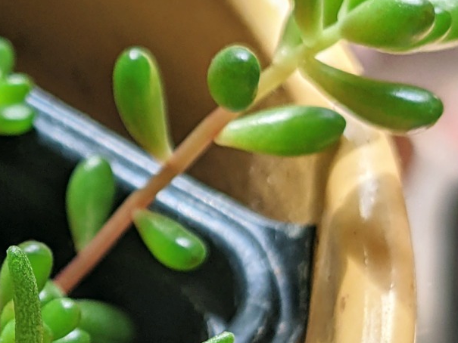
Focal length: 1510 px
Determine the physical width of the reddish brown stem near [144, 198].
approximately 0.2 cm
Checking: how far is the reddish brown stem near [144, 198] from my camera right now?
approximately 16.3 cm
